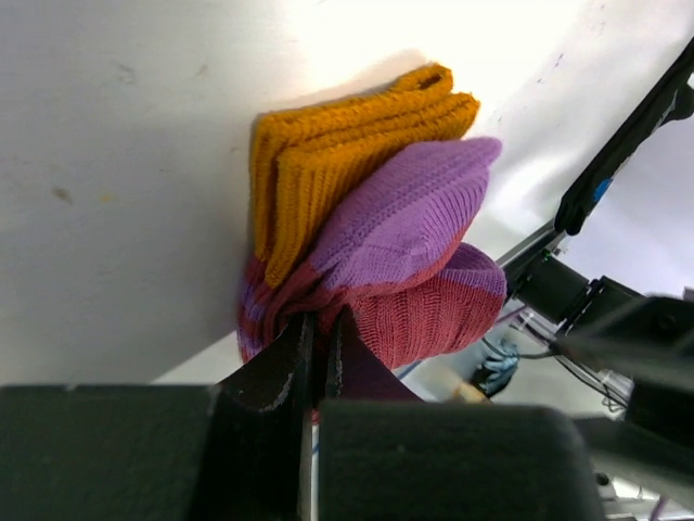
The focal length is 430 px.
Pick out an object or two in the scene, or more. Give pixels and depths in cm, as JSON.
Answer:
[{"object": "socks", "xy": [380, 250], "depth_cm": 11.7}, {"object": "maroon fabric", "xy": [317, 325], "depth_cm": 12.3}]

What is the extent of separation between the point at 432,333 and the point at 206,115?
0.110 metres

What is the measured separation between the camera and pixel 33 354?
92 millimetres

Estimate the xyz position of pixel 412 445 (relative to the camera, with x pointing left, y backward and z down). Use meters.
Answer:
(-0.005, -0.032, 0.014)

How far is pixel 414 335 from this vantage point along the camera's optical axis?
0.513 feet

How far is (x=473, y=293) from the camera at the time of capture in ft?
0.537

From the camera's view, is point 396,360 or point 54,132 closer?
point 54,132

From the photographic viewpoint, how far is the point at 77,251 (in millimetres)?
85

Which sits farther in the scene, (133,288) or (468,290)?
(468,290)

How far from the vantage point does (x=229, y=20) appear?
0.257 ft

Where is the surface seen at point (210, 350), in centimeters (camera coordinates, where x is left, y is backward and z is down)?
(4.5, -14.1, 2.9)

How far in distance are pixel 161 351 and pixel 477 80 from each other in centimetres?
14.6

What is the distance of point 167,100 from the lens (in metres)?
0.079

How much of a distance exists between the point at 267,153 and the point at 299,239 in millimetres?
25

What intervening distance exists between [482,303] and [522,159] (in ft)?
0.448

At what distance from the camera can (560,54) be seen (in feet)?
0.670

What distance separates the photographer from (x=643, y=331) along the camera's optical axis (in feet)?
0.490

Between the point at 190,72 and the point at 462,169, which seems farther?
the point at 462,169
